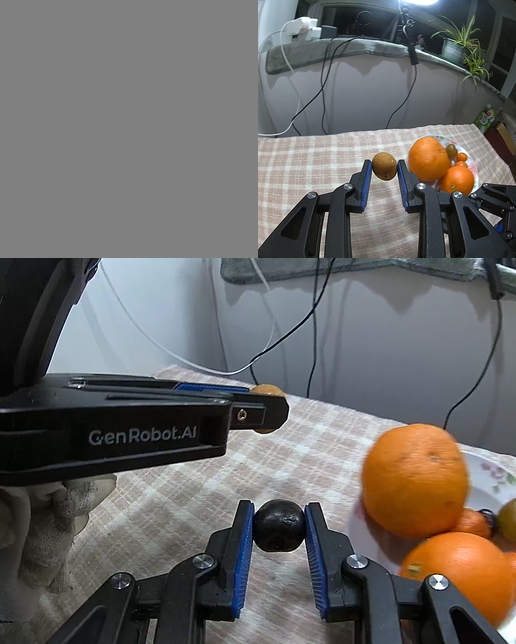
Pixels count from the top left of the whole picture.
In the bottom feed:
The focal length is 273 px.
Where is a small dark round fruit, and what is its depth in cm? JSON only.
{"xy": [279, 531], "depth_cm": 10.9}
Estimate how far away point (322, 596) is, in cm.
6.8
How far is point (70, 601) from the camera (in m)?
0.144
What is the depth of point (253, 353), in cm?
53.3
